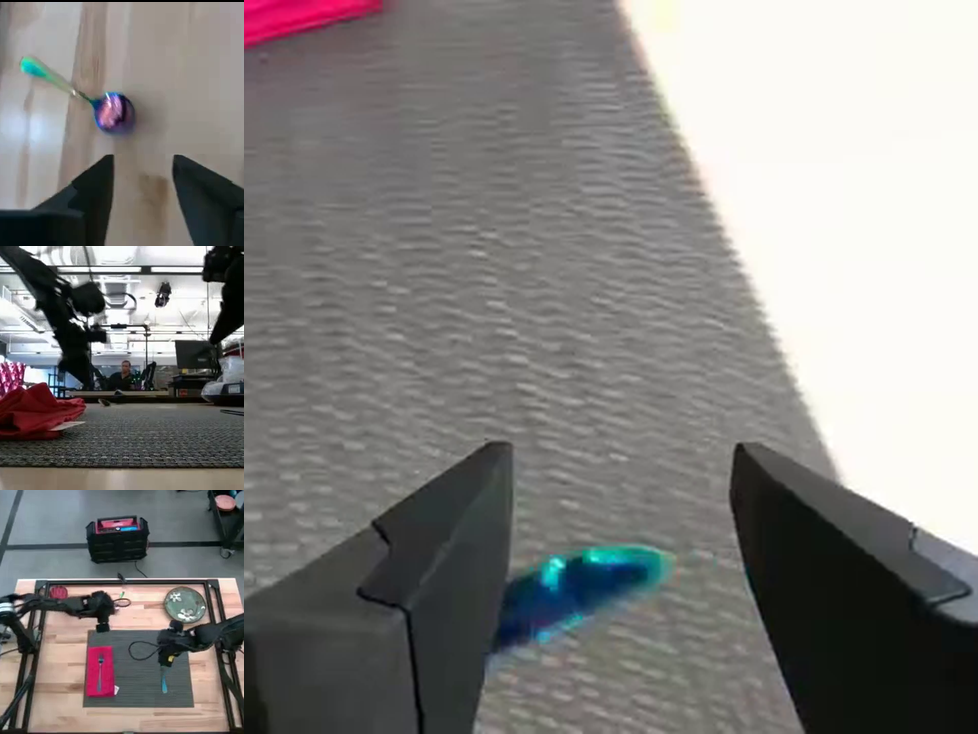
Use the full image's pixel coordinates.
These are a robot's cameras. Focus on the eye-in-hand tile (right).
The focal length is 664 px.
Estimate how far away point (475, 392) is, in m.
0.226
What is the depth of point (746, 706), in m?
0.210
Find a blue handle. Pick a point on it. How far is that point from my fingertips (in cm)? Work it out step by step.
Where the fingertips would meet: at (643, 482), depth ≈ 10.9 cm
Blue handle: at (580, 584), depth ≈ 21.4 cm
Ahead = object depth - fingertip depth = 21.4 - 10.9 = 10.5 cm
Right of the fingertips ≈ -1.0 cm
Down from the fingertips ≈ 5.1 cm
Total distance = √(ahead² + right² + down²) = √(10.5² + (-1.0)² + 5.1²) = 11.7 cm
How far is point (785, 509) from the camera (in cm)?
8.5
